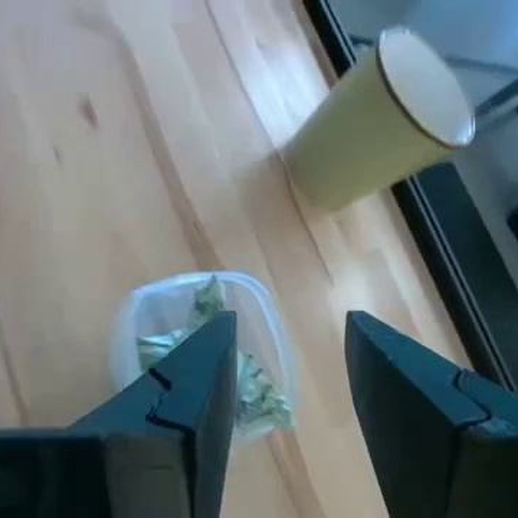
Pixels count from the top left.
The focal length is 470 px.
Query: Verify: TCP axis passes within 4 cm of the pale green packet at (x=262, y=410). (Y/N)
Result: N
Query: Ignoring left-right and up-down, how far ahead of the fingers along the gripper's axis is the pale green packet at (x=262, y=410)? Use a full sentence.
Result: Depth-wise, along the approach, the pale green packet at (x=262, y=410) lies in front of the fingers by 8.5 cm.
